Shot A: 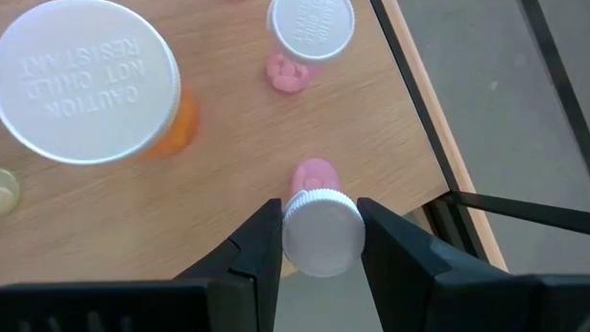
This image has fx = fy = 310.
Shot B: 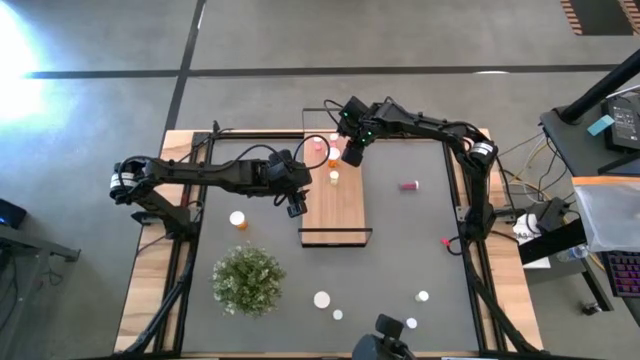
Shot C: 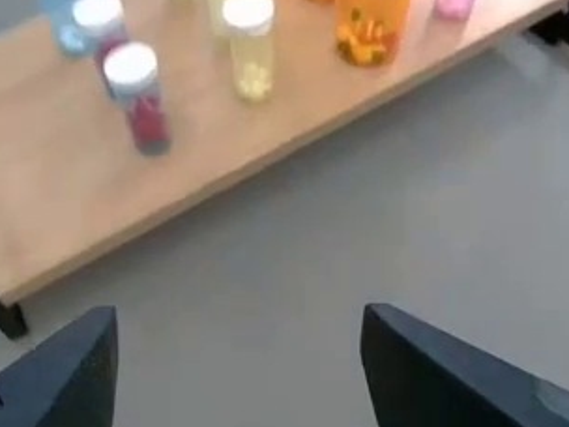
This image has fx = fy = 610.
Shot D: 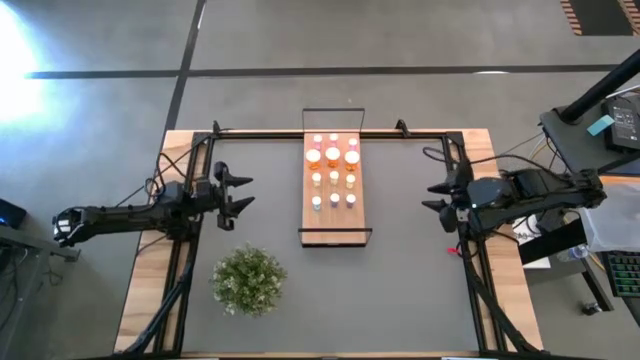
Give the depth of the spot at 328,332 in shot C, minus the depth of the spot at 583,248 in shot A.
-65.2 cm.
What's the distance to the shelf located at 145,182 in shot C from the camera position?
35.9 cm.
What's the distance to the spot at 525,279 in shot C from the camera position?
36.3 cm.
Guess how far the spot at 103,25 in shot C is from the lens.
34.6 cm.
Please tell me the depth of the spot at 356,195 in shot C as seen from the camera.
40.4 cm.
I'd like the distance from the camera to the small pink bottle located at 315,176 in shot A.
14.9 cm.
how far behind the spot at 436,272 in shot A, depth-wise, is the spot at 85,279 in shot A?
7.9 cm.
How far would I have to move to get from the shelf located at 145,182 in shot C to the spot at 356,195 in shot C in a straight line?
13.6 cm.
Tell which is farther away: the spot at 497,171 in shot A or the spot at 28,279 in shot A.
The spot at 497,171 in shot A.
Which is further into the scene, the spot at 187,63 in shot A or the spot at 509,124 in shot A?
The spot at 509,124 in shot A.
